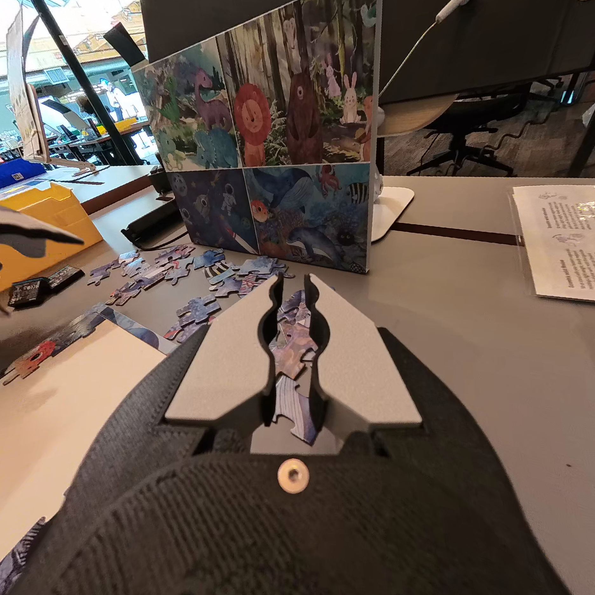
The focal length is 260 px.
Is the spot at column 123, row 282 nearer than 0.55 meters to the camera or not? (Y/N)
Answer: Y
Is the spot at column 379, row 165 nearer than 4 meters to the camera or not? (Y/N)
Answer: Y
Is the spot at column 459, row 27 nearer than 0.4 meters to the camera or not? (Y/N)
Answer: Y
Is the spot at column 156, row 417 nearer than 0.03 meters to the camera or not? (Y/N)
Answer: N
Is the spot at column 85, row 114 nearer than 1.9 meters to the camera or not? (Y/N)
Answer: N
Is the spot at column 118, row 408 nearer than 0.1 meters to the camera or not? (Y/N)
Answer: Y
